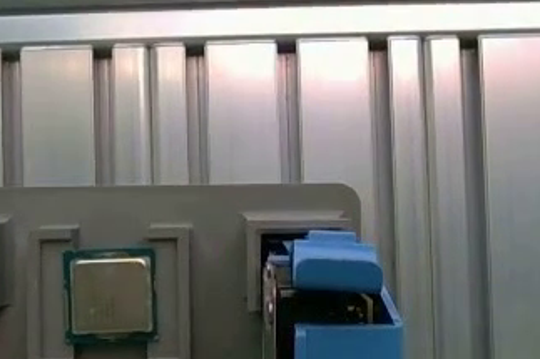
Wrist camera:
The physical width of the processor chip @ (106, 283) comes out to 1.3 inches.
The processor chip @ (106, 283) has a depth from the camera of 10.3 inches.
